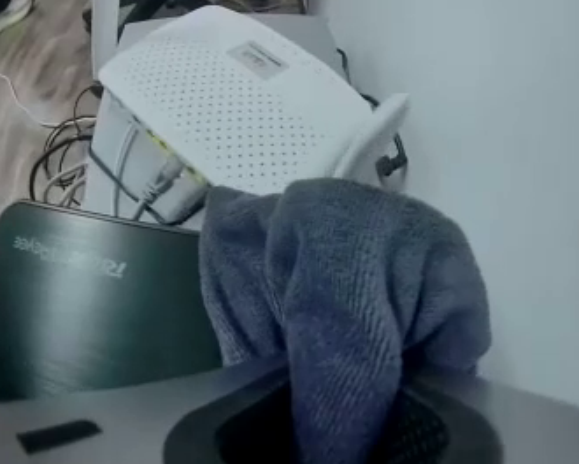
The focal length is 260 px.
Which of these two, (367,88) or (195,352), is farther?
(367,88)

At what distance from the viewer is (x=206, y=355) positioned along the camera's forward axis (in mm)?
110

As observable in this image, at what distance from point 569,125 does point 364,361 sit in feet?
0.442

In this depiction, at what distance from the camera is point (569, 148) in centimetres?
7.6

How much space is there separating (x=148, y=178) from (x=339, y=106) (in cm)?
13.5

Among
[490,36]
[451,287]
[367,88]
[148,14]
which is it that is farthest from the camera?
[148,14]

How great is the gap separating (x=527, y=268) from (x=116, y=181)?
26.3 centimetres

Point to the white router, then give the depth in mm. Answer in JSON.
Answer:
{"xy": [239, 106], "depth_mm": 154}

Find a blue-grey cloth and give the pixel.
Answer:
(344, 282)

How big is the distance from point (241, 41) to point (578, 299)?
0.261 m

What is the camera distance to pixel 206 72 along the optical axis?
0.159m

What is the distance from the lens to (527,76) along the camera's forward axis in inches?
3.52

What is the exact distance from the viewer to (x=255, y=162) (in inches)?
5.78

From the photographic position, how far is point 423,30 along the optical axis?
16.6cm

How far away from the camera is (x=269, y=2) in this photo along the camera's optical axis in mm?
770

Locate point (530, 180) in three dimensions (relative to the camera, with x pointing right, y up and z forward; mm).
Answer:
(126, 27, 103)

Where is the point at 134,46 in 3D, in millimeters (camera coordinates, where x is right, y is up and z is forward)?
(-122, 134, 164)

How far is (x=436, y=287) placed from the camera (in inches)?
2.67

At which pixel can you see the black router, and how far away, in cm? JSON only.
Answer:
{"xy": [99, 299], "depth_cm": 11.1}

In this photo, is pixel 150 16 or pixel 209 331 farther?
pixel 150 16
